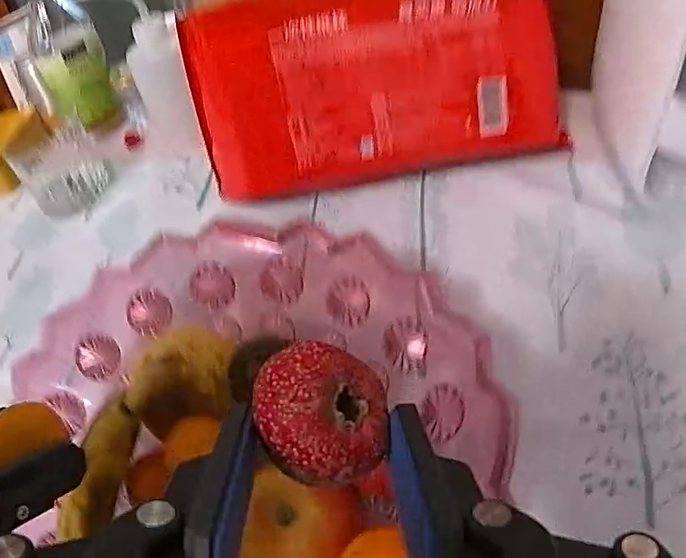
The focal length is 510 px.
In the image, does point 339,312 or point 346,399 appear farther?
point 339,312

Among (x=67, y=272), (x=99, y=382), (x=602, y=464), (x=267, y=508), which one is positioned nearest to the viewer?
(x=267, y=508)

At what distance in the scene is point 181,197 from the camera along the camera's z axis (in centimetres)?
41.5

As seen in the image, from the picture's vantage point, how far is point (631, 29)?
0.290 meters

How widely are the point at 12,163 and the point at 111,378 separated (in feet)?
0.784

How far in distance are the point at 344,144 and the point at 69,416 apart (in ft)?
0.848

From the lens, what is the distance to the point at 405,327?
10.41 inches

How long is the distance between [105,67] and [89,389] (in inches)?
14.13

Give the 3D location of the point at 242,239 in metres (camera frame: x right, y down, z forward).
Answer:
(-0.060, -0.023, 0.294)

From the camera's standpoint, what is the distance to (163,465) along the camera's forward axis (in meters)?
0.232

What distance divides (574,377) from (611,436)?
4.5 centimetres

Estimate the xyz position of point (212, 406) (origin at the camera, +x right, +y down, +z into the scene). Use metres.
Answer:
(-0.065, 0.064, 0.241)

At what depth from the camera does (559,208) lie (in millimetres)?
364

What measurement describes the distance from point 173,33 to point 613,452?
1.521 ft

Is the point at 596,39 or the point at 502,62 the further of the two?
the point at 596,39

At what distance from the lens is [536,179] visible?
385 mm

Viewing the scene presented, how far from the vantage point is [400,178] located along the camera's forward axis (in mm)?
399

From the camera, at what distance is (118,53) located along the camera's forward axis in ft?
1.530

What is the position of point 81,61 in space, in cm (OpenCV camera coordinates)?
(-26.0, -22.0, 42.0)

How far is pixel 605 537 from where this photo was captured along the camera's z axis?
22.5cm

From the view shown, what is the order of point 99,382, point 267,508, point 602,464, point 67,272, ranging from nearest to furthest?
point 267,508 < point 602,464 < point 99,382 < point 67,272

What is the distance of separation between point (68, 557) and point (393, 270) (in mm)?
217

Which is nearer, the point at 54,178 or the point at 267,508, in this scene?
the point at 267,508
